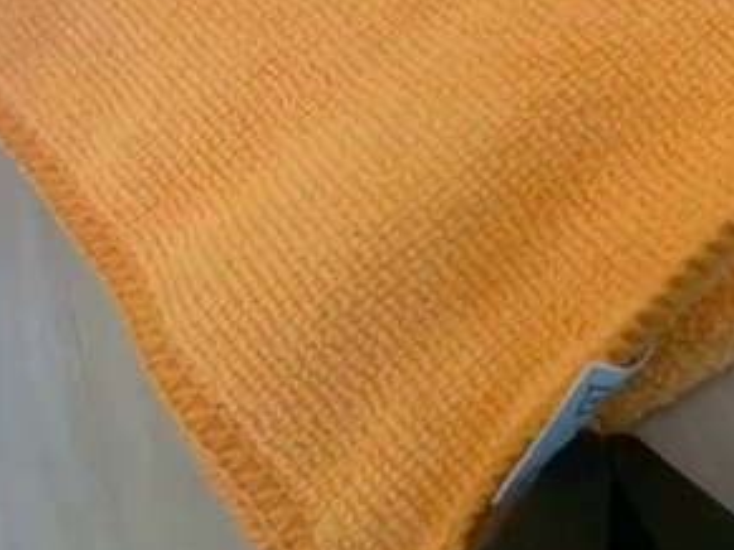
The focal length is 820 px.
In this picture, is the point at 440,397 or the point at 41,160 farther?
the point at 41,160

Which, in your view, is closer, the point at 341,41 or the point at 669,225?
the point at 669,225

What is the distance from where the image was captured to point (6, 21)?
5.97 inches

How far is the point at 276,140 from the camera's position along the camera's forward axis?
0.124m

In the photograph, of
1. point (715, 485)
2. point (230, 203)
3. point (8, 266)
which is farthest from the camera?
point (8, 266)

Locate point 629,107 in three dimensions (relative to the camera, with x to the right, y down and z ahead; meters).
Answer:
(0.034, -0.022, 0.105)

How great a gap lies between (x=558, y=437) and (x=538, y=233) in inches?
1.04

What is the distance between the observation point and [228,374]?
11.2cm

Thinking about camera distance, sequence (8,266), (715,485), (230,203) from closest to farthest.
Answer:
(715,485) → (230,203) → (8,266)

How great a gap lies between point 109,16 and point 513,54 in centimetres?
6.8

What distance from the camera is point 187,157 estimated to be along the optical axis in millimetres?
129

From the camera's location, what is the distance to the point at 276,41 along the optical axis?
130 mm

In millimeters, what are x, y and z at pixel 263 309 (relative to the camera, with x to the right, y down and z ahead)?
(-13, 5, 113)

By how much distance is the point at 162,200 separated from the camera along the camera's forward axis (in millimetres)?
128

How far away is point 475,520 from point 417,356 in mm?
22

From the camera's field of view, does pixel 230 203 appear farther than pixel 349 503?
Yes

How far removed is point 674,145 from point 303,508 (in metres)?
0.066

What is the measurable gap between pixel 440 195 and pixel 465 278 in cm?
1.2

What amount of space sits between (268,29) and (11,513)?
8.5 cm

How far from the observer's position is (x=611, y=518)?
0.260 ft

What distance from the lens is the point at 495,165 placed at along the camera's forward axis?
108 mm

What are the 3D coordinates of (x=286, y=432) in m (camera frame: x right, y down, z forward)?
(-0.010, 0.020, 0.107)

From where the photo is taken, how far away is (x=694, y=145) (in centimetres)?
10.0
